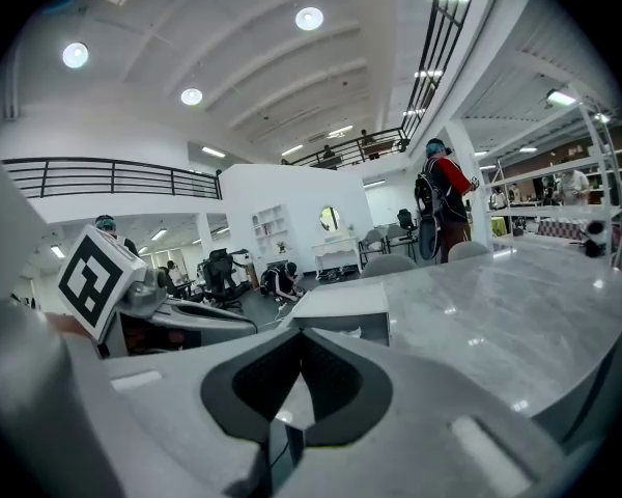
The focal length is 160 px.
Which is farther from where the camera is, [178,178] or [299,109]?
[299,109]

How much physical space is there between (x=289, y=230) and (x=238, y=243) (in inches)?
67.18

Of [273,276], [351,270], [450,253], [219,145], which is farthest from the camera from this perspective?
[219,145]

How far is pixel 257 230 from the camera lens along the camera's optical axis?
4.03 metres

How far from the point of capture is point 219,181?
169.46 inches

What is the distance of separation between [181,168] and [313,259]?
4.43m

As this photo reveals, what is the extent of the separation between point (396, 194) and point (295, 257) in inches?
160.23

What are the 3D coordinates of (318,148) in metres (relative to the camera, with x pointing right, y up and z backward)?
(0.395, 4.748, -6.738)

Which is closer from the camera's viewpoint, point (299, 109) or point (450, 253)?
point (450, 253)

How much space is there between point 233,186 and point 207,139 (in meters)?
2.42

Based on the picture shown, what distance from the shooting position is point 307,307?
413 mm

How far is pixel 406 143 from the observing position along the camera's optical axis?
394.3 centimetres

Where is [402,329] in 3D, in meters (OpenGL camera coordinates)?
(0.221, -0.190, -0.321)

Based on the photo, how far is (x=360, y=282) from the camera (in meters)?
0.72

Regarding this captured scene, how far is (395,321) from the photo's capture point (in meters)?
0.36

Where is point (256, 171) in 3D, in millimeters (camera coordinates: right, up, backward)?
(-1429, 2061, -3794)

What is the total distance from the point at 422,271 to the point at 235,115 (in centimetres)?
709.0

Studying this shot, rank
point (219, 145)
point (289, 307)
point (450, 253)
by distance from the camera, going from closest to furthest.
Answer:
point (450, 253) → point (289, 307) → point (219, 145)

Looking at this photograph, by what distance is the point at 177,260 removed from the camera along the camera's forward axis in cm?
621.2

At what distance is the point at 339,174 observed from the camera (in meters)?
3.23

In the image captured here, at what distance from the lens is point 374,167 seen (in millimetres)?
4215

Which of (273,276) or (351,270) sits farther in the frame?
(351,270)

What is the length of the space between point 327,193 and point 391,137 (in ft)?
10.89
